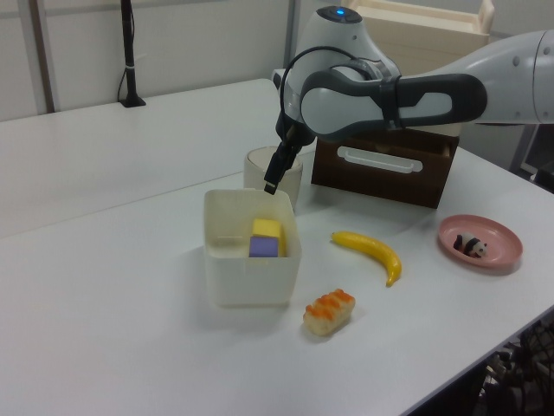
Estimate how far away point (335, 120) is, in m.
0.71
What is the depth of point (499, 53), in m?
0.62
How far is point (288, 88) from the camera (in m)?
0.85
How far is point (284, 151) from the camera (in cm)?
92.5
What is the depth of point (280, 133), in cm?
91.3
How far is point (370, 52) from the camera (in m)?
0.77
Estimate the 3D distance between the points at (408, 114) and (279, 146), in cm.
32.7
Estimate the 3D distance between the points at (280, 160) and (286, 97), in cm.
10.8
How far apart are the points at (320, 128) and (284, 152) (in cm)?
19.5
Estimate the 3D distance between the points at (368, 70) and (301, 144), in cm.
20.7
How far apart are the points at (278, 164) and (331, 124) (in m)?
0.21
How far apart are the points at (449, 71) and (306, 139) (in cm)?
32.2
